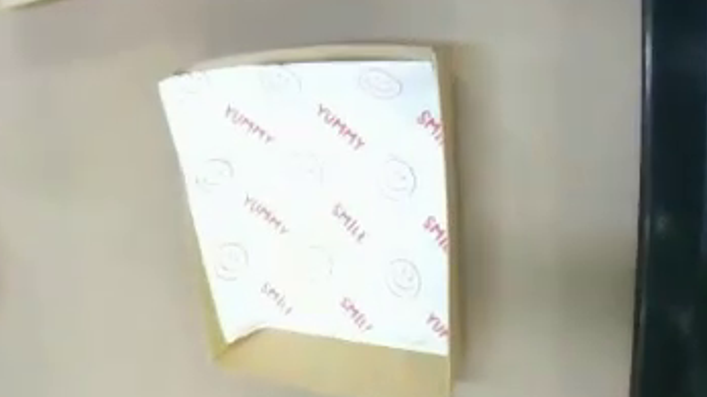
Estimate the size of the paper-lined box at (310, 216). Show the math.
Actual size ≈ 14.9 cm
Opposite edges: (301, 51), (320, 392)
Size in the image = √((320 − 301)² + (392 − 51)²) = 342 px
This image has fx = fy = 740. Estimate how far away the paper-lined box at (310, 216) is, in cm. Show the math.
Distance = focal length × actual size ÷ size in the image = 740 × 14.9 ÷ 342 = 32.2 cm
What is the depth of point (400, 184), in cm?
30.4
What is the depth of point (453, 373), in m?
0.31
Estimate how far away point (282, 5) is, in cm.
31.0
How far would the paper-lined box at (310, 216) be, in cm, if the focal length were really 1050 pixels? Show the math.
Distance = focal length × actual size ÷ size in the image = 1050 × 14.9 ÷ 342 = 45.7 cm
